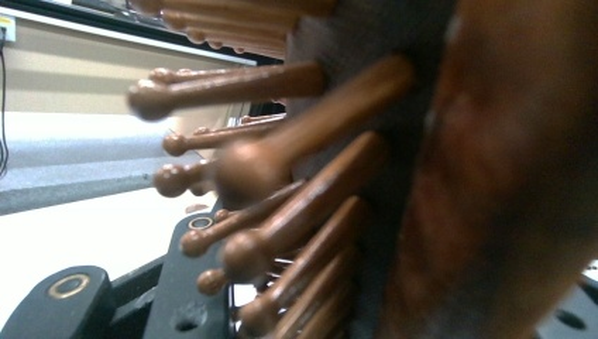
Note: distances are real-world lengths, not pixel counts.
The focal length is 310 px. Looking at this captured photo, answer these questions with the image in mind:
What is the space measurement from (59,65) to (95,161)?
0.542 m

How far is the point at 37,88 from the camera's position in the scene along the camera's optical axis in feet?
3.804

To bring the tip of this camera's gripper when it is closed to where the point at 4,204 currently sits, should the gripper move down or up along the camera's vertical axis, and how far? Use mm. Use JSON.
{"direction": "down", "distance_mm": 131}

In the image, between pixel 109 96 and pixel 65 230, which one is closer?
pixel 65 230

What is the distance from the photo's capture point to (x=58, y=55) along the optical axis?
45.60 inches

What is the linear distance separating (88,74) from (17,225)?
45.56 inches

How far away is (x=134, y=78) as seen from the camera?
54.55 inches

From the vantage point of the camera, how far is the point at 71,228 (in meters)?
0.361

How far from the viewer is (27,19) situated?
106.1 cm

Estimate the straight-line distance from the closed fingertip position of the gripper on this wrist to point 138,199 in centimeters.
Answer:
41.9

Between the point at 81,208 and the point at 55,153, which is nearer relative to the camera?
the point at 81,208

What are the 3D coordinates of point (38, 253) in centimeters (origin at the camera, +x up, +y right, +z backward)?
(-8.7, -26.9, -31.4)

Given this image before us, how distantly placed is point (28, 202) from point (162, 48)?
856 mm

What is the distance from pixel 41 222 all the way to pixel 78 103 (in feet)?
3.821

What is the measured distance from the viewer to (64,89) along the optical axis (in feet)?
4.004

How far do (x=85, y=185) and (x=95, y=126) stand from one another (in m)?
0.285

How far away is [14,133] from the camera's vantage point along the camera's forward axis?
1.219m

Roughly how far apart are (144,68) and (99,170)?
1.938 ft

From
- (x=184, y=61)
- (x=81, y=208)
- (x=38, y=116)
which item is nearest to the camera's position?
(x=81, y=208)

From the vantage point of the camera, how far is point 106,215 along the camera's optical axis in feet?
1.308

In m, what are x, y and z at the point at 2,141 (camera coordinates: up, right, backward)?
(0.109, -1.166, -1.195)

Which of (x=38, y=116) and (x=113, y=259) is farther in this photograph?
(x=38, y=116)

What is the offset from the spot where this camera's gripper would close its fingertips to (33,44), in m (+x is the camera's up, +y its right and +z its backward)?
(0.453, -0.969, -0.985)

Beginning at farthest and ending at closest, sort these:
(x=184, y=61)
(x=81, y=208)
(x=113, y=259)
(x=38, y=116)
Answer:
(x=184, y=61), (x=38, y=116), (x=81, y=208), (x=113, y=259)

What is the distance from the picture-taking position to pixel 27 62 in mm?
1108

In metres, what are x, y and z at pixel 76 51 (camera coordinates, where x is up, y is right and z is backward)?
(0.464, -0.874, -1.193)
